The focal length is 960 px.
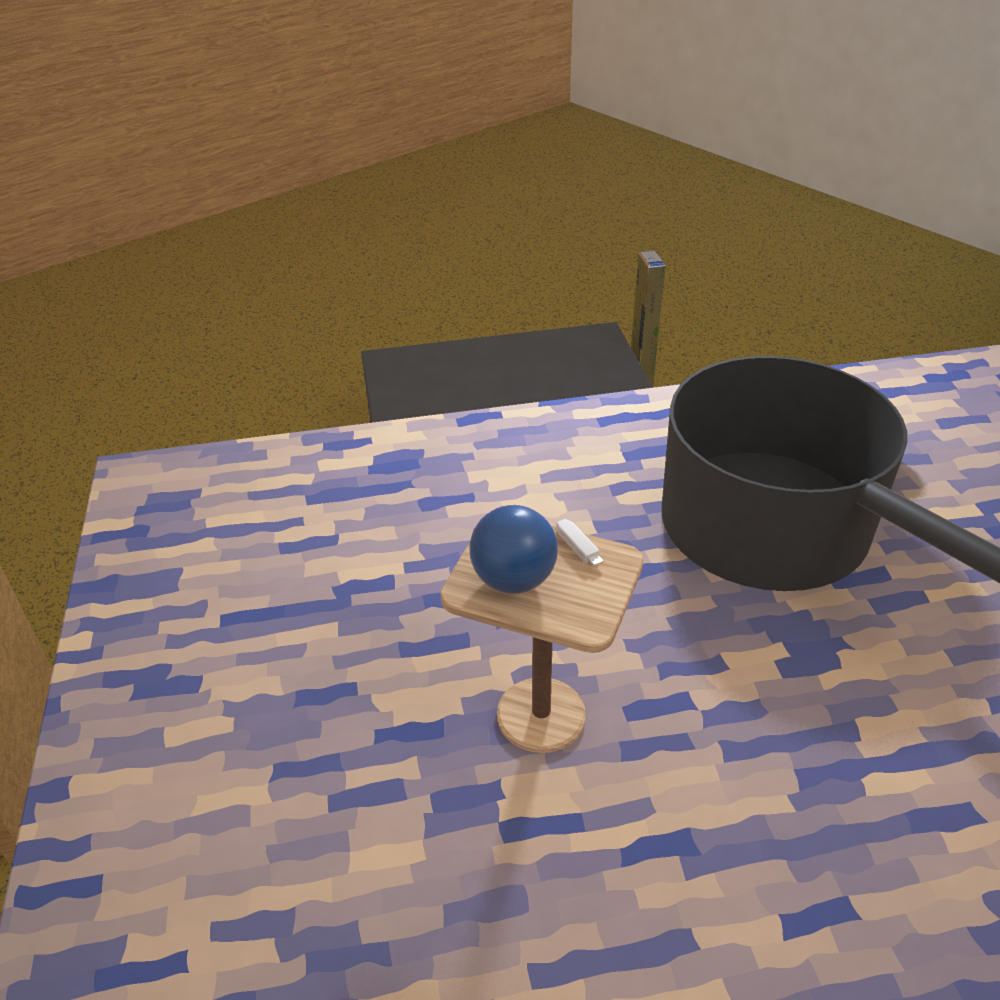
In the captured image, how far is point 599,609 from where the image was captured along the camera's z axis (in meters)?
0.614

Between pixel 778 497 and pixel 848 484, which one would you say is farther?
pixel 848 484

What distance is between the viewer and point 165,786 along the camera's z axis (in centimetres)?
69.9

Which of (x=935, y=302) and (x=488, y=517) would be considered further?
(x=935, y=302)

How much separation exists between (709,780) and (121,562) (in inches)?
21.62

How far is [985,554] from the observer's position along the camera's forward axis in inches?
26.61

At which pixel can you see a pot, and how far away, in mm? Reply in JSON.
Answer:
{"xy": [791, 448], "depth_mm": 962}

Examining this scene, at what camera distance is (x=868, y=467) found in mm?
894

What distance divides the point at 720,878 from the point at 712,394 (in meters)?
0.455

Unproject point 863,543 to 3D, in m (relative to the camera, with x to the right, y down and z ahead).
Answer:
(0.314, 0.038, 0.831)

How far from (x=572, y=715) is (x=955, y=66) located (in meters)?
3.231

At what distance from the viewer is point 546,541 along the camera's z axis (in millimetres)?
597

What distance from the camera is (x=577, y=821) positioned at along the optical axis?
67.2cm

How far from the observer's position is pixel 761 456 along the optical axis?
97.3 cm

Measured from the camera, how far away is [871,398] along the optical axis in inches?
34.25

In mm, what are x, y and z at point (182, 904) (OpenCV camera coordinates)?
(-208, 265, 631)

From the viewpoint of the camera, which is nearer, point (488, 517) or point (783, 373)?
point (488, 517)

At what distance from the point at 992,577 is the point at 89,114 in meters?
3.344
